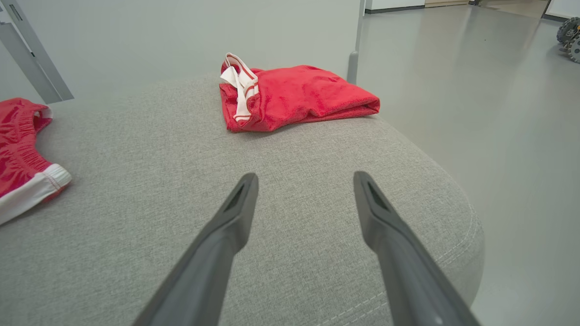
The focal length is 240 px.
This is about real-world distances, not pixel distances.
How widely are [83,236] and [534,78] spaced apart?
7.531ft

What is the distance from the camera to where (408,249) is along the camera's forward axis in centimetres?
6.7

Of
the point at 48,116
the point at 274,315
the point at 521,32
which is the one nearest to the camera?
the point at 274,315

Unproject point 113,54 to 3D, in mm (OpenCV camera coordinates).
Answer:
(-495, -304, 662)

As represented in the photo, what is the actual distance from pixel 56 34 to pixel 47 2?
0.248ft

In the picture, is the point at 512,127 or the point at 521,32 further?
the point at 521,32

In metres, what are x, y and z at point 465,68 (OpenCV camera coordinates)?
(1.218, -0.658, 1.604)

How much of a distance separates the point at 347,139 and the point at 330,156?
0.133 ft

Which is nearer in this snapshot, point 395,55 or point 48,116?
point 48,116

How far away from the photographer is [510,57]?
69.94 inches

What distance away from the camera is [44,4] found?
0.54 meters

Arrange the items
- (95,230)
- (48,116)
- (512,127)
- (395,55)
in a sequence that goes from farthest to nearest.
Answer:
(395,55)
(512,127)
(48,116)
(95,230)

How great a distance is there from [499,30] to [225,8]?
9.804ft

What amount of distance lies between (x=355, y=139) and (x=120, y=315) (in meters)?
0.27

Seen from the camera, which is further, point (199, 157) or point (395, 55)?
point (395, 55)

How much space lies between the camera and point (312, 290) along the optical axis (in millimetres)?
173

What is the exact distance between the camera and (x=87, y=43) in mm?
625

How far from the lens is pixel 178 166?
0.823 ft

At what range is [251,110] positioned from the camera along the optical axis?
0.26 meters

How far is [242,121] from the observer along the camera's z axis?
0.910 feet

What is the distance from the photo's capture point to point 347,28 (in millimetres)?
900

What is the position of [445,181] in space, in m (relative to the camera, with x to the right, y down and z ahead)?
(0.171, 0.021, 0.258)

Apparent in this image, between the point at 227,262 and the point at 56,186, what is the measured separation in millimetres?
242
